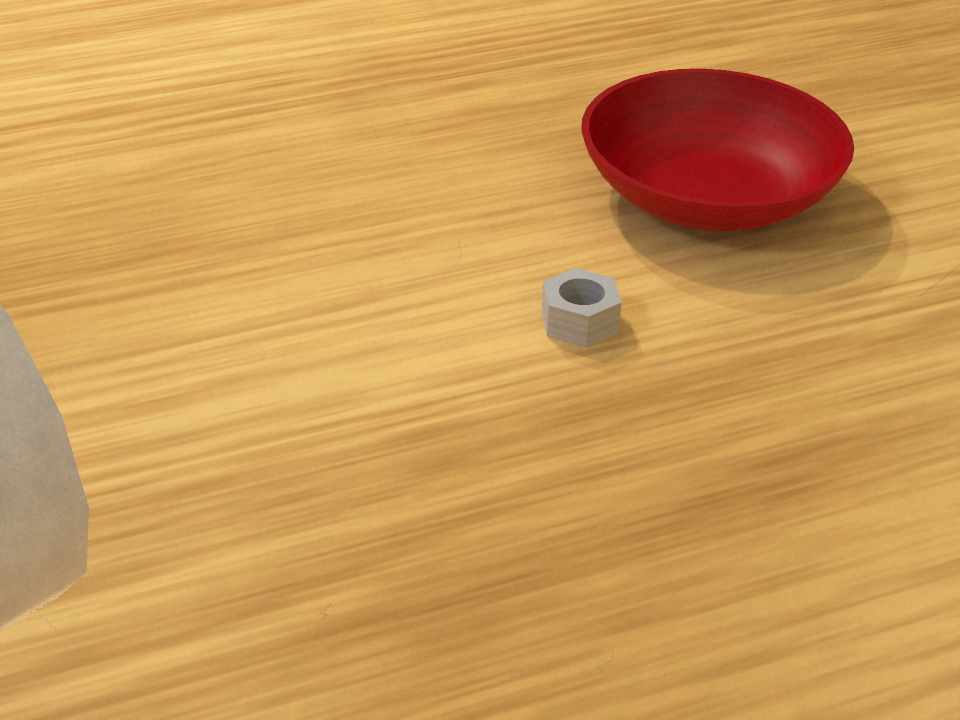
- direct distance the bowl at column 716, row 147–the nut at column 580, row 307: 14.1 cm.
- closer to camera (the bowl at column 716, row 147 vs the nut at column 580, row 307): The nut.
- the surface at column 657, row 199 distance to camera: 63.5 cm.
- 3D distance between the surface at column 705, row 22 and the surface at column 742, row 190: 15.4 cm.
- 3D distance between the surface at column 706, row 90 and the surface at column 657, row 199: 9.5 cm.
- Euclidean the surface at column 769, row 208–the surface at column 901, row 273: 5.9 cm.
